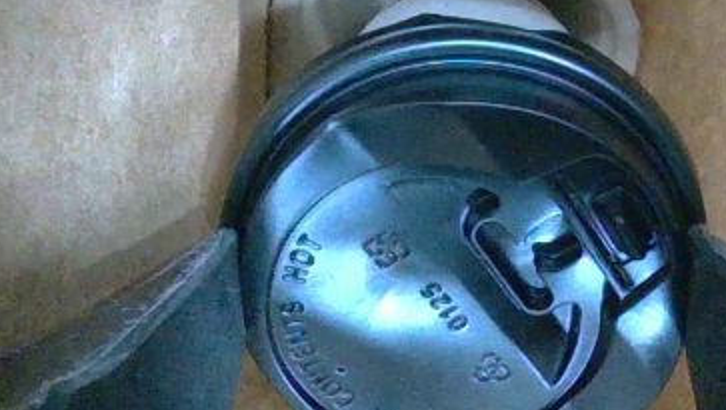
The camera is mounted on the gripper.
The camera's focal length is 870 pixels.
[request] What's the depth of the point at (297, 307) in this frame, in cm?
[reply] 14.6 cm
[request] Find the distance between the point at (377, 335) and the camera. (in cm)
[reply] 14.8 cm
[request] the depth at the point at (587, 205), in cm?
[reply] 13.4 cm
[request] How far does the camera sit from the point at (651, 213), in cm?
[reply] 13.4 cm
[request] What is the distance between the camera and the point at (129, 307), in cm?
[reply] 11.3 cm
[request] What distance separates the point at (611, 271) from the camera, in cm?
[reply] 13.7 cm
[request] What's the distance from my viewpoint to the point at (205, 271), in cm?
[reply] 12.7 cm
